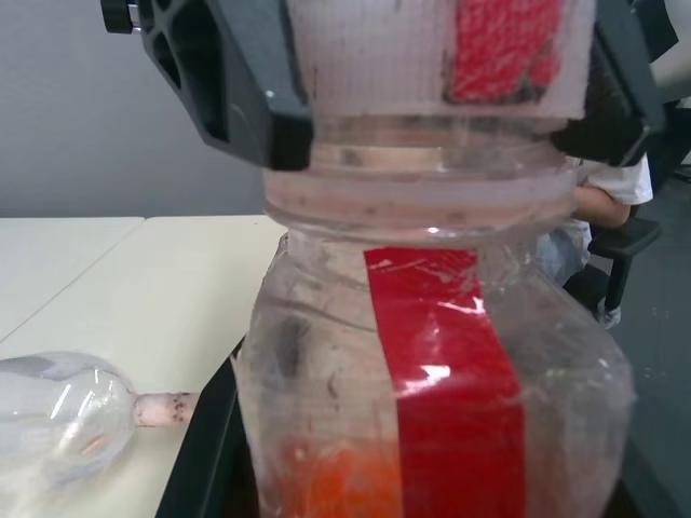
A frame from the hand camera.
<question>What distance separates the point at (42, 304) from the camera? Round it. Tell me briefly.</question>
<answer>I'd say 37 cm.</answer>
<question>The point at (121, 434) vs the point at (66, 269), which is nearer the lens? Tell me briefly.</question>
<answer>The point at (121, 434) is nearer.</answer>
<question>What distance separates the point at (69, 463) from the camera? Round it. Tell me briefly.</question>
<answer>That's 23 cm.</answer>
